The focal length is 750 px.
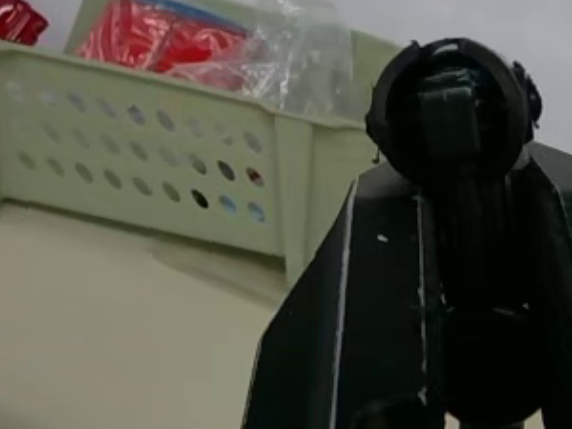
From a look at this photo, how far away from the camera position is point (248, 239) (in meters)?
0.477

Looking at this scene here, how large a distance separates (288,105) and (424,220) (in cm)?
44.7

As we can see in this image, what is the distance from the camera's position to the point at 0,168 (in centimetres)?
48.9

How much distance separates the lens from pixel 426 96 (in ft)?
0.249

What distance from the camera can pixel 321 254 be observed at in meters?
0.075

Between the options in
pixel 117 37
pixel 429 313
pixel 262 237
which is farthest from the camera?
pixel 117 37

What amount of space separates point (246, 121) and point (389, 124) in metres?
0.372

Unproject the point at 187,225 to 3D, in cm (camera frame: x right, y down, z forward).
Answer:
(-5.8, 0.6, 48.2)

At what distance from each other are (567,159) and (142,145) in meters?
0.403

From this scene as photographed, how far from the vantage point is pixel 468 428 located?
82 mm

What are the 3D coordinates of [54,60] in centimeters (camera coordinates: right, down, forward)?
(-13.4, -9.1, 45.2)

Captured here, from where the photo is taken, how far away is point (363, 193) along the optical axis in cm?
8.0

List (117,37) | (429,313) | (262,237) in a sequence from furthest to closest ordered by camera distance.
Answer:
(117,37) > (262,237) > (429,313)

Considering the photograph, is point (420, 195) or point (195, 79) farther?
point (195, 79)

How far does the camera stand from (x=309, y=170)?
45.0 cm

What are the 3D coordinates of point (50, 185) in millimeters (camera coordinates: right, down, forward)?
(-143, -19, 488)

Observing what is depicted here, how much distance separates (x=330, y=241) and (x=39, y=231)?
44.9cm

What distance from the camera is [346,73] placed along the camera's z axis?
536 mm

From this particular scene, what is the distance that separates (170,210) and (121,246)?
45 millimetres

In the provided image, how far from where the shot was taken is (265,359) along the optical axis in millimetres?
68

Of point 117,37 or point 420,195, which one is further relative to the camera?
point 117,37

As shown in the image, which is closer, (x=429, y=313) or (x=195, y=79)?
(x=429, y=313)

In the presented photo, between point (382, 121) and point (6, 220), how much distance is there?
457 millimetres
